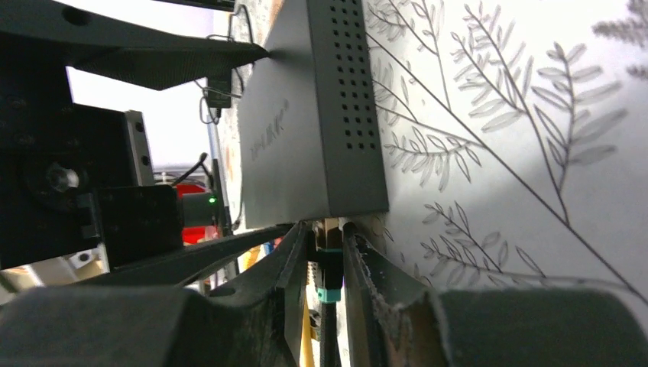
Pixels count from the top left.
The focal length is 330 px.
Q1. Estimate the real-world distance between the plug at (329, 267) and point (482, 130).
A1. It comes to 8.1 centimeters.

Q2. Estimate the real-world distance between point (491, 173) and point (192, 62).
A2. It comes to 14.8 centimeters.

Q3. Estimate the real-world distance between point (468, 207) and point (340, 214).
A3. It comes to 4.4 centimeters.

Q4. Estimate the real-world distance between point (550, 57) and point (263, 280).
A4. It comes to 8.1 centimeters.

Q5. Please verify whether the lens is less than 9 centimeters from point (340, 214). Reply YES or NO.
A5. NO.

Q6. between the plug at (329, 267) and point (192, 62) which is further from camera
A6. Point (192, 62) is the more distant one.

